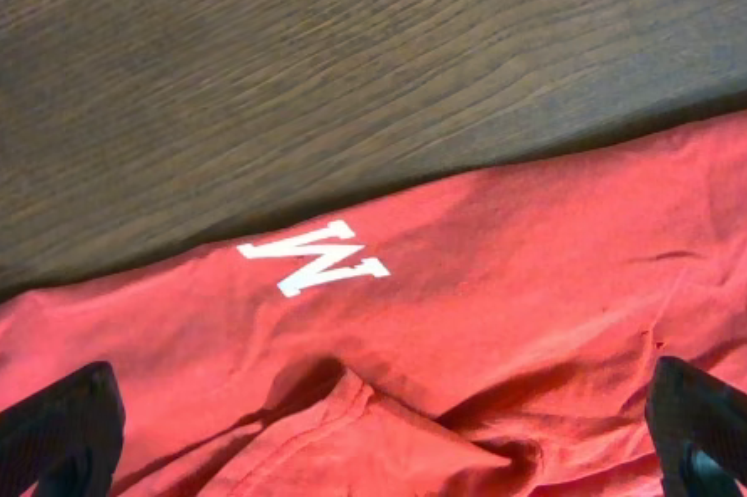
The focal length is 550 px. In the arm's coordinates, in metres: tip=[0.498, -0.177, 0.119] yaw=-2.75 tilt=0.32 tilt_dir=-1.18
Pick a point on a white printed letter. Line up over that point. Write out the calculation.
White printed letter: at (314, 272)
Spot straight below the gripper: (386, 244)
Error right in the picture ~ -0.027 m
Error up in the picture ~ -0.011 m
Picture right, in the arm's axes = (cos(yaw), sin(yaw)) = (cos(-2.75), sin(-2.75)) = (-0.924, -0.382)
Picture up, in the arm's axes = (-sin(yaw), cos(yaw)) = (0.382, -0.924)
Move = error right * picture right + error up * picture up = -0.027 * (-0.924, -0.382) + (-0.011) * (0.382, -0.924) = (0.021, 0.020) m
Target = tip + move = (0.498, -0.177) + (0.021, 0.020) = (0.519, -0.157) m
Length of the move = sqrt(0.021**2 + 0.020**2) = 0.029 m
Lined up to begin with (within 0.02 m)? 0.029 >= 0.02, so no
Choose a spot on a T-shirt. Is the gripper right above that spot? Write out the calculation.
T-shirt: at (400, 348)
Spot straight below the gripper: (386, 244)
Error right in the picture ~ 0.005 m
Error up in the picture ~ -0.040 m
Picture right, in the arm's axes = (cos(yaw), sin(yaw)) = (cos(-2.75), sin(-2.75)) = (-0.924, -0.382)
Picture up, in the arm's axes = (-sin(yaw), cos(yaw)) = (0.382, -0.924)
Move = error right * picture right + error up * picture up = 0.005 * (-0.924, -0.382) + (-0.040) * (0.382, -0.924) = (-0.020, 0.035) m
Target = tip + move = (0.498, -0.177) + (-0.020, 0.035) = (0.478, -0.142) m
Length of the move = sqrt((-0.020)**2 + 0.035**2) = 0.040 m
Lined up (within 0.02 m)? 0.040 >= 0.02, so no
